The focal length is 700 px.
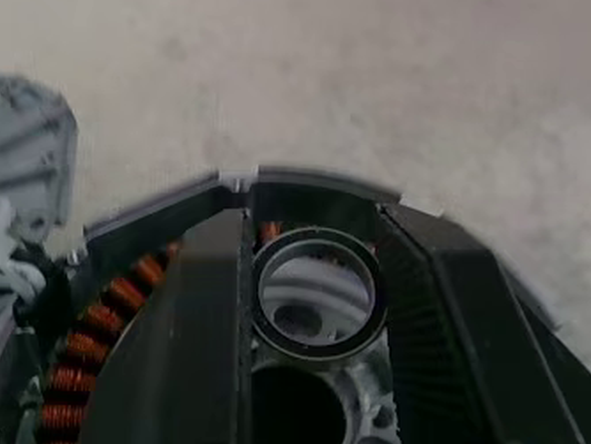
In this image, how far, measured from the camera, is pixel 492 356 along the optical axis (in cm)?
6.7

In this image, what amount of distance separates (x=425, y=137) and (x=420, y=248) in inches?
4.66

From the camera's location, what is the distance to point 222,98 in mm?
197

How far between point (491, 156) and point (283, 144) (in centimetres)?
5.7

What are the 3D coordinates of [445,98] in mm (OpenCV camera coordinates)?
(44, -37, 209)

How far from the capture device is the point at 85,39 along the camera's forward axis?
0.207 metres

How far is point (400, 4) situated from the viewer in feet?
0.785

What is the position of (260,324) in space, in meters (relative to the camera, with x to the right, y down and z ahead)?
(-0.006, 0.016, 0.112)

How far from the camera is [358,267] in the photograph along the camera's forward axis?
0.119 metres

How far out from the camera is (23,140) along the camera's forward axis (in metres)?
0.142

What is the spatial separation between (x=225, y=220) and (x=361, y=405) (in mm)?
37

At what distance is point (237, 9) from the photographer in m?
0.226

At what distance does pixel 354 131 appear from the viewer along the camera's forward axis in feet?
0.641

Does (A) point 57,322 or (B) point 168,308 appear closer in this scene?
(B) point 168,308

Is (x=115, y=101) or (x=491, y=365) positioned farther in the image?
(x=115, y=101)

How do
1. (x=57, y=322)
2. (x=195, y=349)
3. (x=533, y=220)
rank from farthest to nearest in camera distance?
(x=533, y=220), (x=57, y=322), (x=195, y=349)

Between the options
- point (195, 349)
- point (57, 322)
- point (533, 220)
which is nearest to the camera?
point (195, 349)

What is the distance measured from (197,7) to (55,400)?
0.498 feet

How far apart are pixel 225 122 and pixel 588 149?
10.2cm

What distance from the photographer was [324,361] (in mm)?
111

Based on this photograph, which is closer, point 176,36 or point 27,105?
point 27,105

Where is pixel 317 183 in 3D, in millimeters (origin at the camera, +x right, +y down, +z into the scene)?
(4, -8, 137)

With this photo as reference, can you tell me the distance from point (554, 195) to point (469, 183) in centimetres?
2.2
